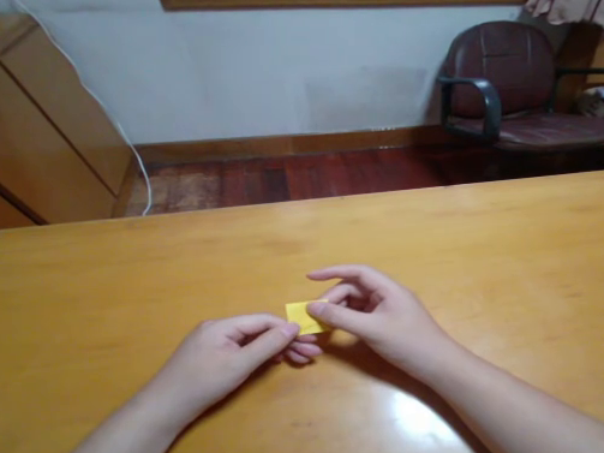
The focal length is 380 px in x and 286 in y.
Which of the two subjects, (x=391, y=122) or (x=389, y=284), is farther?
(x=391, y=122)

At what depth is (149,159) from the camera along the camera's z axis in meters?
1.869

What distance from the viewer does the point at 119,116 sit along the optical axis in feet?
5.543

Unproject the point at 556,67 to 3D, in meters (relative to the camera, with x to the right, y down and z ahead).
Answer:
(1.008, -0.837, 1.405)

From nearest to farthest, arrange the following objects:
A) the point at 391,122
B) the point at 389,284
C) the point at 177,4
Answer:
the point at 389,284, the point at 177,4, the point at 391,122

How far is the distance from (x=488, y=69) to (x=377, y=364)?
153.5 centimetres

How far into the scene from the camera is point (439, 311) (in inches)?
14.45

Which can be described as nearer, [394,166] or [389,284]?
[389,284]

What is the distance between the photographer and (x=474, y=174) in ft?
5.974

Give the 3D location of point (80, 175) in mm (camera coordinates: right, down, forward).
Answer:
(-699, -213, 1362)

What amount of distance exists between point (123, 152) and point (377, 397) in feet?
5.438

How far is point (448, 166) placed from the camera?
175.2cm

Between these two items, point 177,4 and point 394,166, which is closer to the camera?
point 177,4

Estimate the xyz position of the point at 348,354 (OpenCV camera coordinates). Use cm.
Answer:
(4.5, 15.8, 33.6)

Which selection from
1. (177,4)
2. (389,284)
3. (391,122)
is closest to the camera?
(389,284)

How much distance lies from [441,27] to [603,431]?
66.41 inches

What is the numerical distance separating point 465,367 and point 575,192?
0.403 metres

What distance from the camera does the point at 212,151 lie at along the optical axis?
184.1 cm

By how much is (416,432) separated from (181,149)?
182.0 cm

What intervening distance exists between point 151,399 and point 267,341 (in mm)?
90

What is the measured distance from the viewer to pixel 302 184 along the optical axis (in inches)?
65.78

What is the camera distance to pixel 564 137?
1166mm

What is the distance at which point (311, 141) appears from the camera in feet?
6.019
